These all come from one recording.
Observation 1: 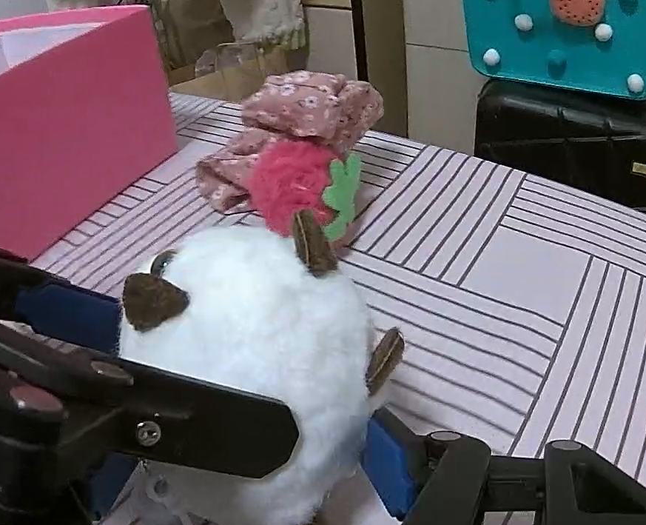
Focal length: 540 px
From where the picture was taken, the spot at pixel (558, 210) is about twelve inches away.
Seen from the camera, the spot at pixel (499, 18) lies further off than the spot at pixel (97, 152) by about seventeen inches.
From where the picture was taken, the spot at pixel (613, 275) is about ten inches away.
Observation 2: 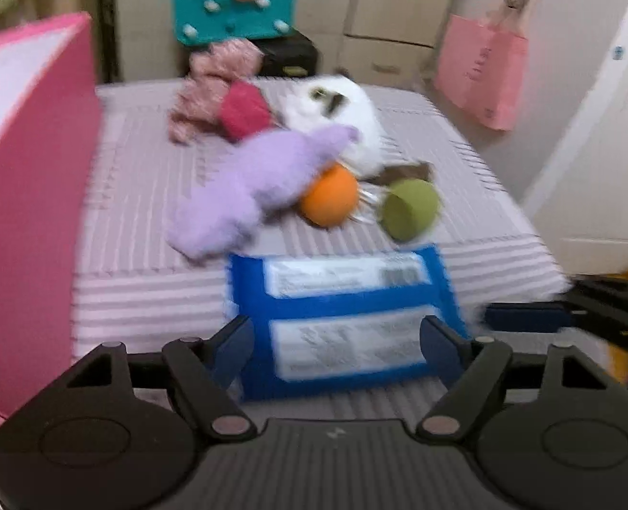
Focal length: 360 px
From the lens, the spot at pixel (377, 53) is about forty-two inches away.
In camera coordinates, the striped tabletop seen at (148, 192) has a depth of nine inches.
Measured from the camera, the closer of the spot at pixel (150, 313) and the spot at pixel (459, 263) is the spot at pixel (150, 313).
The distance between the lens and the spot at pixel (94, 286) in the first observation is eleven inches.
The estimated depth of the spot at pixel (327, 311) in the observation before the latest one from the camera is five inches.
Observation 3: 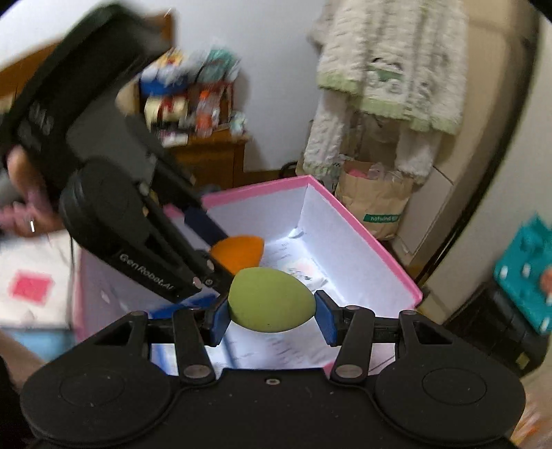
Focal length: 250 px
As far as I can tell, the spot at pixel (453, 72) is twenty-three inches from the camera.
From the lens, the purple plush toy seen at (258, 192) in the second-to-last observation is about eight inches away.
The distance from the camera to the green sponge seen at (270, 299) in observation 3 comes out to five inches.
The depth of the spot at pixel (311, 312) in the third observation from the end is five inches.
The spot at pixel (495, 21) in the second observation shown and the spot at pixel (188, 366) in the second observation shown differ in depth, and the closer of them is the spot at pixel (188, 366) in the second observation shown.
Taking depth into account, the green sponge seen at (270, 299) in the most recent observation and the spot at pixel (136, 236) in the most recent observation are three inches apart.
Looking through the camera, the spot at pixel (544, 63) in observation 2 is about twenty-five inches away.
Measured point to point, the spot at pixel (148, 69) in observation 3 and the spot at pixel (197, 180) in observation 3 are twenty-one inches apart.
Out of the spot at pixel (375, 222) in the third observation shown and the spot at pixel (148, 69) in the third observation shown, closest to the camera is the spot at pixel (148, 69) in the third observation shown.
